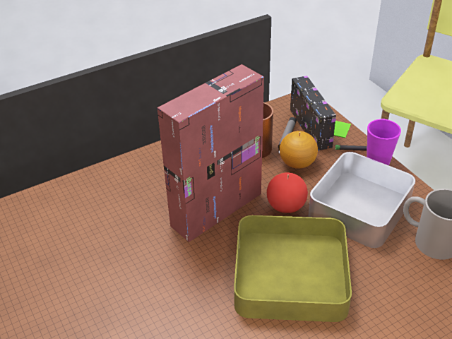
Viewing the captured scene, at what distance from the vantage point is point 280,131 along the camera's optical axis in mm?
1485

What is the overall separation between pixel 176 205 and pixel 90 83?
476 mm

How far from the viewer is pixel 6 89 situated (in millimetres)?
3229

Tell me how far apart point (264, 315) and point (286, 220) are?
0.20 meters

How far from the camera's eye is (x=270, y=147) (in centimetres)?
141.9

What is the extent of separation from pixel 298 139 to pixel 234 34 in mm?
440

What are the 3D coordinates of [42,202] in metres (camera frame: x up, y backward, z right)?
(-0.068, -1.322, -0.382)

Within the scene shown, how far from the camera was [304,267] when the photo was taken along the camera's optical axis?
3.854 feet

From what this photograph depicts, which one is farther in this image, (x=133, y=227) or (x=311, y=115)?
(x=311, y=115)

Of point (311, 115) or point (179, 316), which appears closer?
point (179, 316)

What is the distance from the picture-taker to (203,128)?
3.581 feet

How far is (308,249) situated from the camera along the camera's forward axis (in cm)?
120.7

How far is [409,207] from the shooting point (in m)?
1.29

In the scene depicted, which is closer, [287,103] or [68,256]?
[68,256]

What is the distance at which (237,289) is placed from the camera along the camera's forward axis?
3.735 feet

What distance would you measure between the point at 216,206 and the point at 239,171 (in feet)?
0.27

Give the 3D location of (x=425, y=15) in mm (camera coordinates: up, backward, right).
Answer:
(658, -2732, 855)
